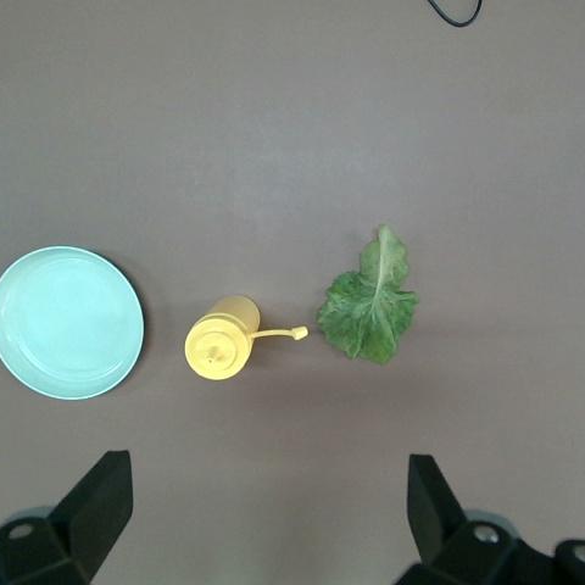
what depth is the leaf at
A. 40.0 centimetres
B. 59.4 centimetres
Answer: B
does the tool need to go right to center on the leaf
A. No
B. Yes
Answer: B
